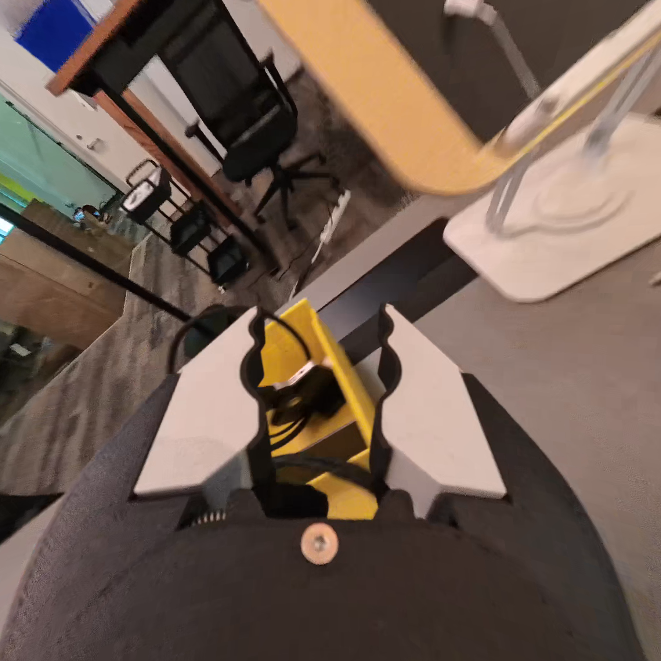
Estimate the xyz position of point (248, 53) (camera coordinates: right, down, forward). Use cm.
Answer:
(-46.6, -153.3, 168.4)

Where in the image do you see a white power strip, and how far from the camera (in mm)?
[332, 218], 1535 mm

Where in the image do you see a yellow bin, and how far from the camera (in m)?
(328, 351), 0.277 m

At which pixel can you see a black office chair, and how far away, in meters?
[263,145], 1.732 meters

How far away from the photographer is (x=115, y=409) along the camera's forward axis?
2.035 m

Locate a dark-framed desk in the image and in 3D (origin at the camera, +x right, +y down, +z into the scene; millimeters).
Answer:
[152, 43], at (-597, -954, 1000)

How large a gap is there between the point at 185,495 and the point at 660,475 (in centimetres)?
30.3

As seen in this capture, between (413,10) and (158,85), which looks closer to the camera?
(413,10)

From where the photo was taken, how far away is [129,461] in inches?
2.51

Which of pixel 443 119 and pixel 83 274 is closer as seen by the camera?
pixel 443 119

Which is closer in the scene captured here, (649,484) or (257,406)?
(257,406)

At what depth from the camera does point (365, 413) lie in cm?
24.7

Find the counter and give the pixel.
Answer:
(541, 386)

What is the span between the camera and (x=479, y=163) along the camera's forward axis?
0.204m

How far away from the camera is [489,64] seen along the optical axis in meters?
0.197

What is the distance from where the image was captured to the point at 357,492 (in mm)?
296

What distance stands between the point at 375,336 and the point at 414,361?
286mm

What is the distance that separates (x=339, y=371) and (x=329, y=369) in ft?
0.217

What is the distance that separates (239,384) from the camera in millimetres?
86

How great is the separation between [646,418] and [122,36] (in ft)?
5.102

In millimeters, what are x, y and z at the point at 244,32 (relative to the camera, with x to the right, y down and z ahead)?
(-904, -3078, 3150)

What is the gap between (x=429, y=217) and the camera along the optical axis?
0.435m
